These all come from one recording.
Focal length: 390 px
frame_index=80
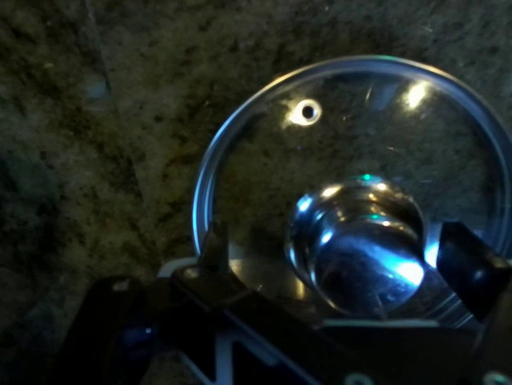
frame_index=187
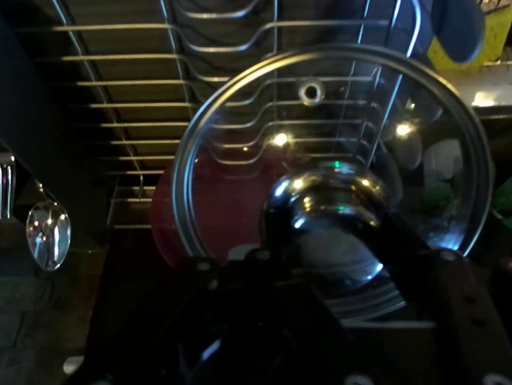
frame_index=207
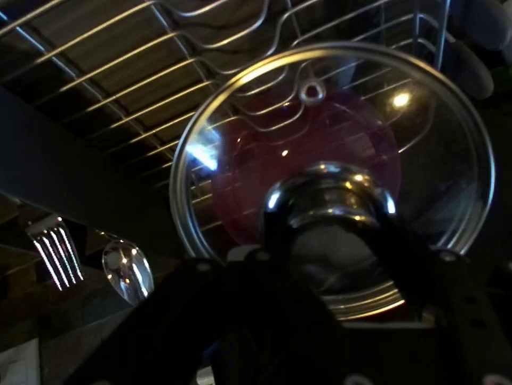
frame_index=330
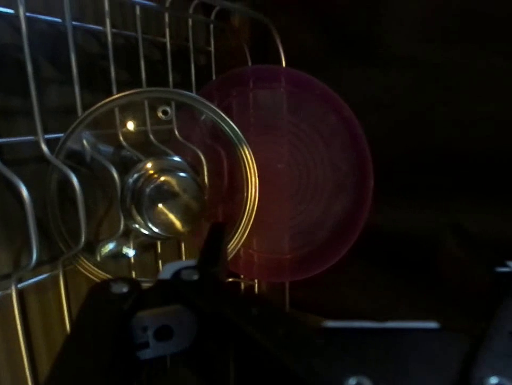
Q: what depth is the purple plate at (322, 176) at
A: 0.326 m
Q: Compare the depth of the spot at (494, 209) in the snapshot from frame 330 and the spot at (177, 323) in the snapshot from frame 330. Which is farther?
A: The spot at (494, 209) in the snapshot from frame 330
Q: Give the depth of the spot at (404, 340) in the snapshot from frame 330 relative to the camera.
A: 0.091 m
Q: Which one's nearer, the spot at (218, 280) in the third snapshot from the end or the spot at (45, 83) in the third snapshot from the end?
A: The spot at (218, 280) in the third snapshot from the end
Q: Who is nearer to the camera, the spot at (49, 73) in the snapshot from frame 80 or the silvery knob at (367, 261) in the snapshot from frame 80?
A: The silvery knob at (367, 261) in the snapshot from frame 80
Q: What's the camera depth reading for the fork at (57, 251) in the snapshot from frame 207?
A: 0.294 m
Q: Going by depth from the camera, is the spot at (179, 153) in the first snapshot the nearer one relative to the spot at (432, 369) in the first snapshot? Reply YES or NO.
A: NO
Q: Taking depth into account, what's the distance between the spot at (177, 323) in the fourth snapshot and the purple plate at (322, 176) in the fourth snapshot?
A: 0.232 m
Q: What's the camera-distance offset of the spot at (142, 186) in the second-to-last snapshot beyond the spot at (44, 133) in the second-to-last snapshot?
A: 0.124 m
